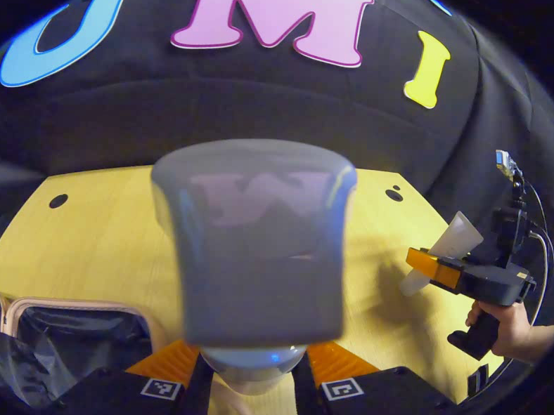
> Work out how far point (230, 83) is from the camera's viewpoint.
About 321 millimetres.
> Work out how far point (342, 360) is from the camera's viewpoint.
About 90 millimetres.
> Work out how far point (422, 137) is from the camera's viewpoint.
About 533 millimetres.
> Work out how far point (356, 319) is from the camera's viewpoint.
About 247 millimetres.
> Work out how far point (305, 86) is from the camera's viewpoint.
About 355 millimetres.
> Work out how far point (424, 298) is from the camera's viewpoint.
About 301 millimetres.
